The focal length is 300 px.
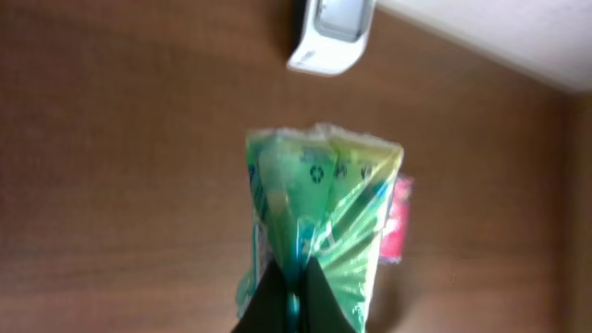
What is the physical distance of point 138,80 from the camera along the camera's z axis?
0.332 m

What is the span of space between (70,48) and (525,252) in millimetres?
914

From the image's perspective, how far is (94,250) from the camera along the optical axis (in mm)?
312

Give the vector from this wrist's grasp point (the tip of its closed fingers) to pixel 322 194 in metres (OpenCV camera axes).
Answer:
(0.009, -0.025, 0.001)

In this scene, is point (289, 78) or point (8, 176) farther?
point (289, 78)

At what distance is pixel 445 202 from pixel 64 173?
1.900 ft

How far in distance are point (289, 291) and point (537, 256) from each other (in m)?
0.883

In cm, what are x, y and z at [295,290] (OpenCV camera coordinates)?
(-0.1, 3.1, 7.6)

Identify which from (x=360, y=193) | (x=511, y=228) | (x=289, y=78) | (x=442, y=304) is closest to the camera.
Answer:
(x=360, y=193)

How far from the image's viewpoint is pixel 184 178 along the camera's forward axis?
35.4 centimetres

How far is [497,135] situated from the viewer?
638mm

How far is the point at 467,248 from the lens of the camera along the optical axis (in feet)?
1.942

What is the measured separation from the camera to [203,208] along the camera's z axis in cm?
36.3

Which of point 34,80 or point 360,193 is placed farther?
point 34,80

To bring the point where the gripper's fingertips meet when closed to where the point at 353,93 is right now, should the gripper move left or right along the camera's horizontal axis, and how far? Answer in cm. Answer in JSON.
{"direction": "right", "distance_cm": 8.8}

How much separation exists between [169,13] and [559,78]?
880mm

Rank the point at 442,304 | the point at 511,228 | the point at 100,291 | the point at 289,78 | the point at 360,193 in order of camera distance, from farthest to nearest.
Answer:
the point at 511,228 → the point at 442,304 → the point at 289,78 → the point at 100,291 → the point at 360,193

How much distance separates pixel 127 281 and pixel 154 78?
228 mm

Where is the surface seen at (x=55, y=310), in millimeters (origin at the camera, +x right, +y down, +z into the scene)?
(-243, 143, 298)

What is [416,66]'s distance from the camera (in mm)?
527

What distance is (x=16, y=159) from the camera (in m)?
0.284

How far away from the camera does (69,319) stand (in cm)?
30.3

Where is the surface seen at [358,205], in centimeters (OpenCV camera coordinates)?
(2.0, 1.3, 10.1)

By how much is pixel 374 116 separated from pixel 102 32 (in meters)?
0.376

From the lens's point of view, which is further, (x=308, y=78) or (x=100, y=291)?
(x=308, y=78)

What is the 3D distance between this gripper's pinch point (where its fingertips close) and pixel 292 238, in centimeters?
1.4

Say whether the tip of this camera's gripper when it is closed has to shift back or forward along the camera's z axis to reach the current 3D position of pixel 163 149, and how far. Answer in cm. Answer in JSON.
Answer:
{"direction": "forward", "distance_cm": 24.8}
